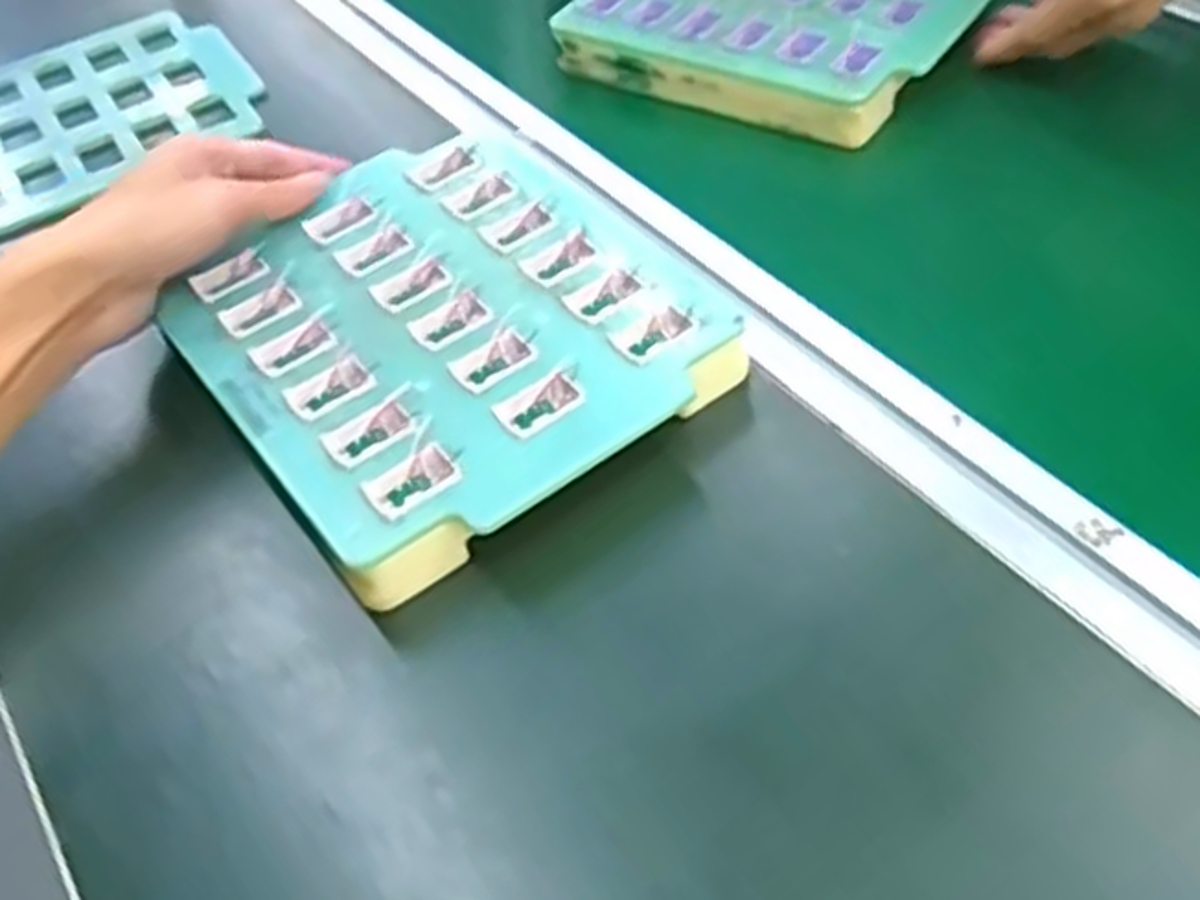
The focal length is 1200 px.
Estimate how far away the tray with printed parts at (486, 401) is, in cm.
49.0
